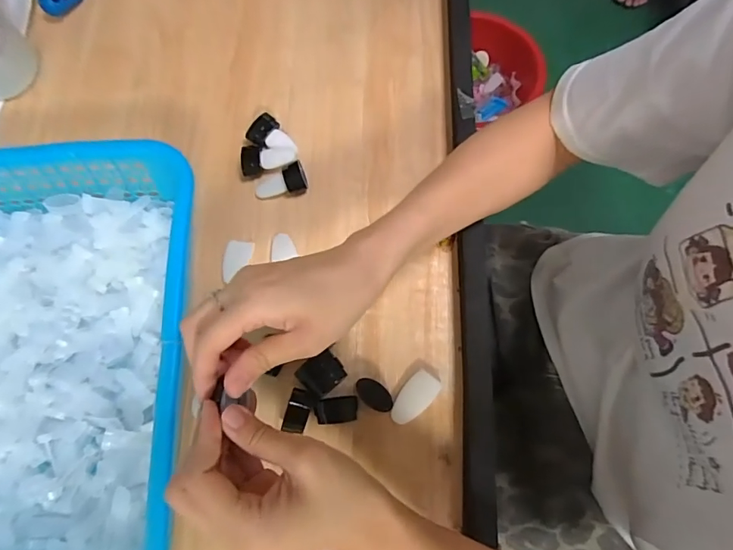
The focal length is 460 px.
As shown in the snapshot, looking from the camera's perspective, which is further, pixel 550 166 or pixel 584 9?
pixel 584 9

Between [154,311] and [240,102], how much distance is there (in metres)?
0.234

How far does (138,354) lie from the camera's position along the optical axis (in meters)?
0.378

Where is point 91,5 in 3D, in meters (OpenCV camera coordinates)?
(-0.322, -0.315, 0.530)

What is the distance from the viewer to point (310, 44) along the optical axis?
0.497 meters

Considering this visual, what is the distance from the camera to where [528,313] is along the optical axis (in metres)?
0.465

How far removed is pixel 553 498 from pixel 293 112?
0.449m

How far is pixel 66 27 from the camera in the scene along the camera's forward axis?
1.711ft

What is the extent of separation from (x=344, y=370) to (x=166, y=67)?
378mm

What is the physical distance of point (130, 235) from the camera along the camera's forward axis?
0.399m

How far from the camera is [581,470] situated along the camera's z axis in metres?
0.416

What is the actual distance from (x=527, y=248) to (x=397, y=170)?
17.8 cm

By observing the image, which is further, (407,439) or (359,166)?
(359,166)

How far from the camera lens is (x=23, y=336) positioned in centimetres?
38.7

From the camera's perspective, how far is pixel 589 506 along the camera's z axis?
0.414m

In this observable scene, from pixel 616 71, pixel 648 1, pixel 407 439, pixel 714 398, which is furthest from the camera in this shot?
pixel 648 1

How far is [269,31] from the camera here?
50.5 centimetres

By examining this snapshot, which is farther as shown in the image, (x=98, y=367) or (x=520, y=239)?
(x=520, y=239)

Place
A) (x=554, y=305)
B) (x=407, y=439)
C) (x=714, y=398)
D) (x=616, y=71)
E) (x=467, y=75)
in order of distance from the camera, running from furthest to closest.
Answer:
(x=467, y=75)
(x=554, y=305)
(x=407, y=439)
(x=616, y=71)
(x=714, y=398)

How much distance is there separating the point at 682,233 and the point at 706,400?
10.2 centimetres

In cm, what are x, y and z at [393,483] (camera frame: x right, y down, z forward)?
(2.0, 16.0, 35.1)

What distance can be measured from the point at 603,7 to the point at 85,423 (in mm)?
1652

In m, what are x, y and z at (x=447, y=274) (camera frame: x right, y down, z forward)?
(0.071, 0.000, 0.406)
